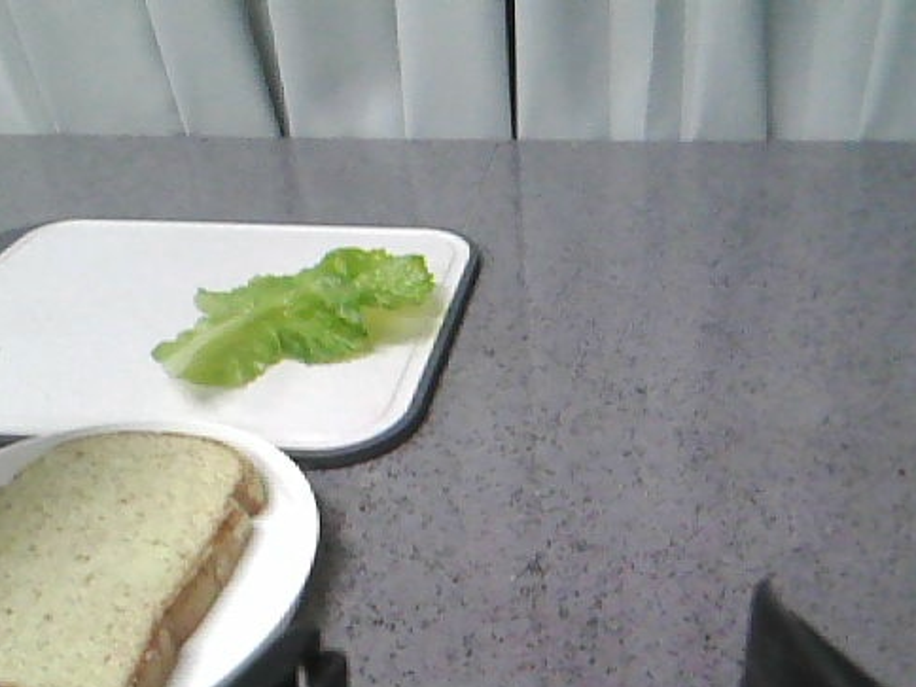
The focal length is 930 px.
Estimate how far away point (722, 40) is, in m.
0.710
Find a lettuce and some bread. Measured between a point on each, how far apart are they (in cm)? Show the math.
Lettuce: pixel (326, 313), depth ≈ 49.4 cm
Bread: pixel (65, 591), depth ≈ 33.4 cm
Gap in the image plane ≈ 13.3 cm
Depth gap = 49.4 - 33.4 = 16.0 cm
Total distance = √(gap in the image plane² + depth gap²) = √(13.3² + 16.0²) = 20.8 cm
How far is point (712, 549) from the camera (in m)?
0.375
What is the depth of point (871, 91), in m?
0.721
